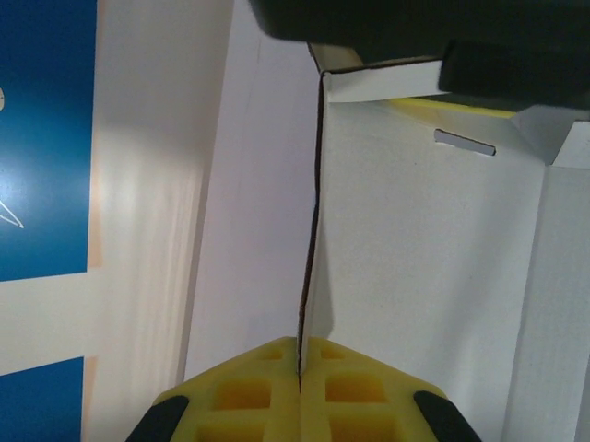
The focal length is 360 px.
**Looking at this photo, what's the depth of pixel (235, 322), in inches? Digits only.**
16.2

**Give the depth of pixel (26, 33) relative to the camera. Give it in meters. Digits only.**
0.313

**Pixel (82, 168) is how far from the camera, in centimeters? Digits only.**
38.0

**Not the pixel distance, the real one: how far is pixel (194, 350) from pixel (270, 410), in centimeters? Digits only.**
48.3

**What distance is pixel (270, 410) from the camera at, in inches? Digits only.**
2.5

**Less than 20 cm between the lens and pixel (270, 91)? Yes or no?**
No.

